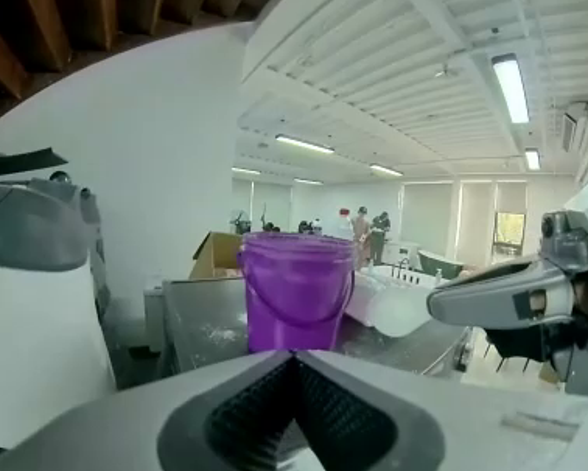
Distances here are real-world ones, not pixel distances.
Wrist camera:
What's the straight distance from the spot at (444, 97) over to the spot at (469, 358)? 3.02 m
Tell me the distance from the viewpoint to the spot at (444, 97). 2.27 m
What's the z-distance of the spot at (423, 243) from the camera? 5.08 m
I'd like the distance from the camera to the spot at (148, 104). 1.17 m
